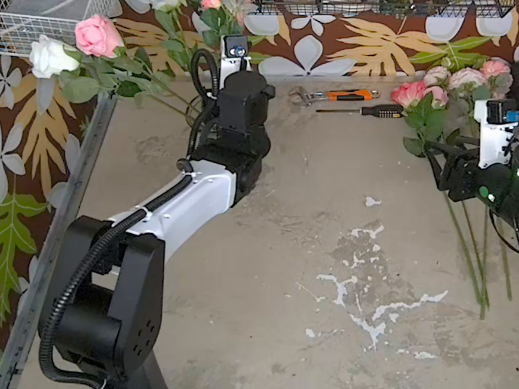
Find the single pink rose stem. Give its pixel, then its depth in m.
(437, 78), 1.180 m
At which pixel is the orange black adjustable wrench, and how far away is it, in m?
(296, 93), 1.197 m
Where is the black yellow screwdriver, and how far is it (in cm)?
(395, 111), 114.2 cm
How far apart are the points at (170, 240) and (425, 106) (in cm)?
70.5
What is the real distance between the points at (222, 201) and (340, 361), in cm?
37.1
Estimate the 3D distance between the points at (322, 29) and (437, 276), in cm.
57.2
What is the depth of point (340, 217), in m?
1.011
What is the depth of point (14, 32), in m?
0.790
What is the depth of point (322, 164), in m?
1.087
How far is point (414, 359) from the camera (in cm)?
84.6
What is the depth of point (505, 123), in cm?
68.6
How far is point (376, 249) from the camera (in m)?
0.963
